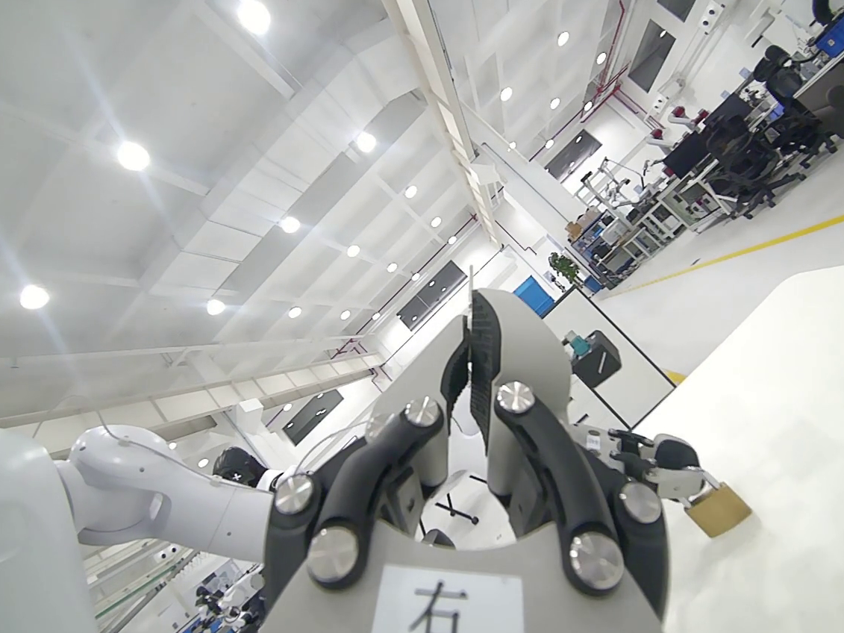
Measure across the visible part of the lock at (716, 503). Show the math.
Physical size ≈ 4.4 cm
Edges: (696, 524), (731, 489)
Apparent size = √((731 - 696)² + (524 - 489)²) = 49 px
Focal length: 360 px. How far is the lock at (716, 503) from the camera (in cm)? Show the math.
Depth = focal length · physical size / apparent size = 360 · 4.4 / 49 = 32.3 cm
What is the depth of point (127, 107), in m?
2.13
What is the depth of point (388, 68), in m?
3.15
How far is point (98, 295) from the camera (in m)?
2.96
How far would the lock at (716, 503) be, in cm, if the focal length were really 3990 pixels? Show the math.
Depth = focal length · physical size / apparent size = 3990 · 4.4 / 49 = 358.3 cm
